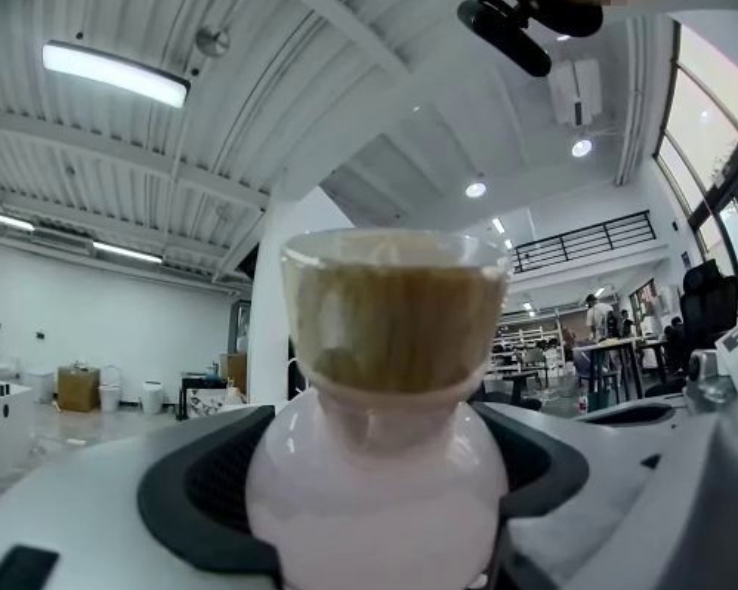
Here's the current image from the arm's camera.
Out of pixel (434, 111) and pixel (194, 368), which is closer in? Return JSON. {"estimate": "pixel (194, 368)"}
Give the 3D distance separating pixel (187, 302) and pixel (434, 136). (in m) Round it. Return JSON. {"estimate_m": 6.9}
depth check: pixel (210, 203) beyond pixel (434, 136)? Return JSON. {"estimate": false}
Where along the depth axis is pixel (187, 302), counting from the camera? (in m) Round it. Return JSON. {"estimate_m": 3.8}
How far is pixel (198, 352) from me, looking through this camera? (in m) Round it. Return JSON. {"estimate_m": 3.8}
